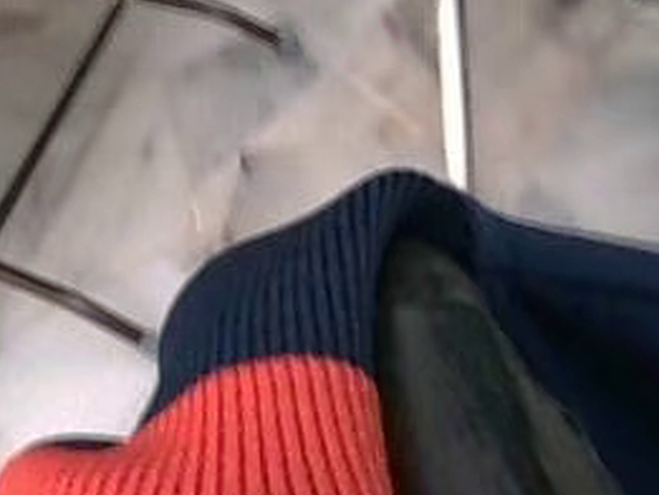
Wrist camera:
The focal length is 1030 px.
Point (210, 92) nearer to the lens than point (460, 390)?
no
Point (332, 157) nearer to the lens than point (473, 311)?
no
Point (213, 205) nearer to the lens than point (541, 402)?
no
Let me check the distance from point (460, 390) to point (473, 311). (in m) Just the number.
0.009
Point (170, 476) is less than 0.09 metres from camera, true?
yes
